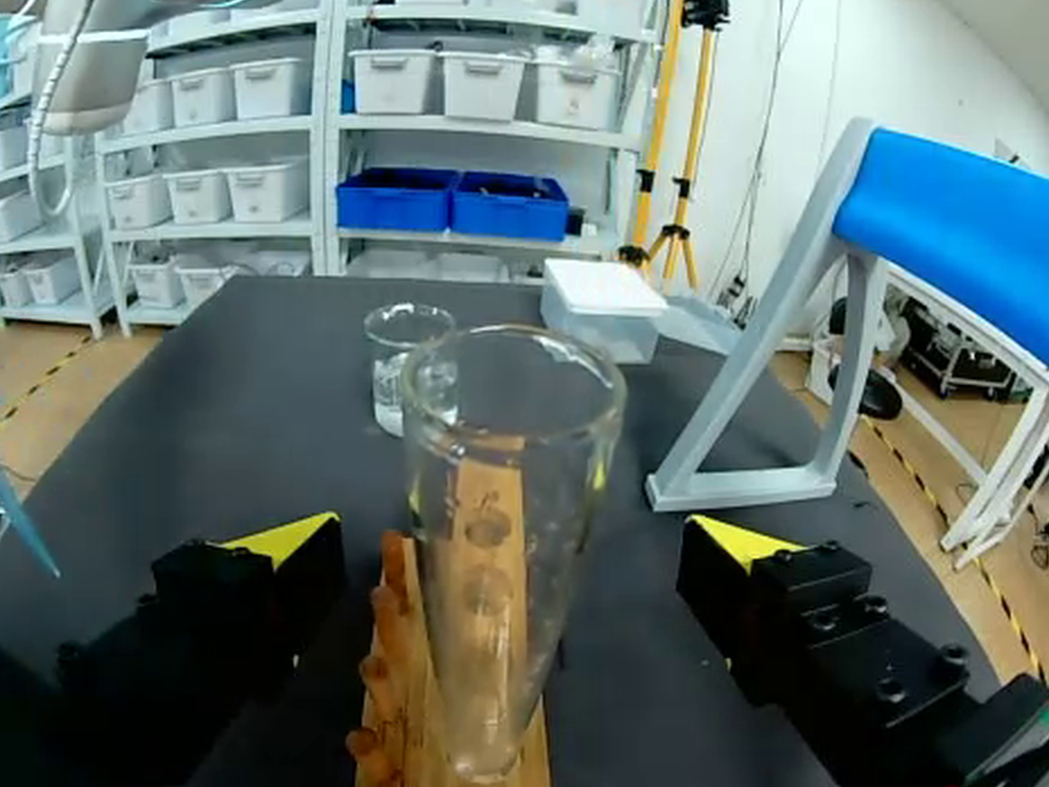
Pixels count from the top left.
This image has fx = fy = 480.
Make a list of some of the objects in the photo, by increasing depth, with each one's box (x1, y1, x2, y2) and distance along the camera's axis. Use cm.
clear glass beaker: [364, 303, 454, 436], 33.6 cm
white storage bin: [540, 260, 667, 364], 44.7 cm
white storage bin: [120, 81, 174, 136], 136.8 cm
white storage bin: [170, 68, 235, 127], 139.1 cm
white storage bin: [350, 50, 436, 115], 139.9 cm
white storage bin: [441, 52, 527, 120], 140.9 cm
white storage bin: [231, 59, 310, 120], 141.7 cm
white storage bin: [536, 61, 619, 129], 145.2 cm
white storage bin: [106, 174, 172, 231], 150.2 cm
white storage bin: [167, 170, 231, 224], 156.6 cm
blue plastic bin: [337, 167, 461, 231], 157.8 cm
white storage bin: [219, 158, 310, 222], 159.3 cm
blue plastic bin: [452, 172, 570, 242], 161.0 cm
white storage bin: [129, 260, 183, 308], 175.0 cm

